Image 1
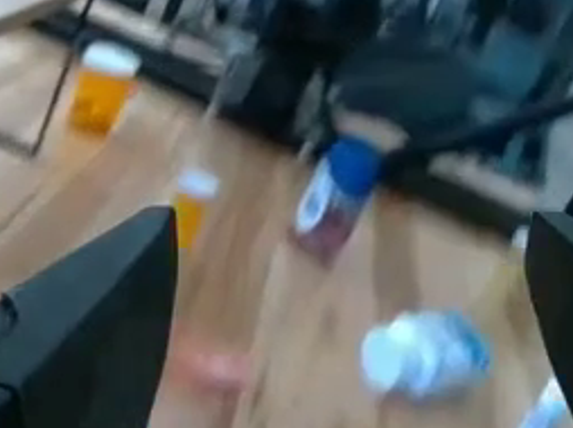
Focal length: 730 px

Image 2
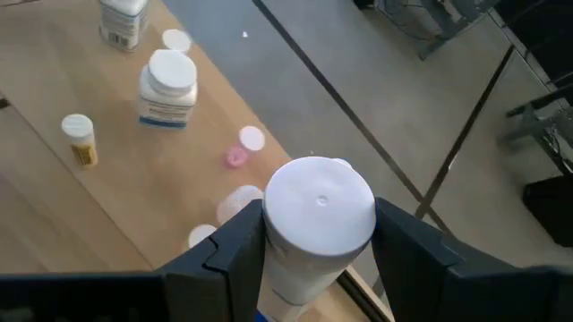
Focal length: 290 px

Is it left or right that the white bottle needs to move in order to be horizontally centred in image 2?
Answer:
right
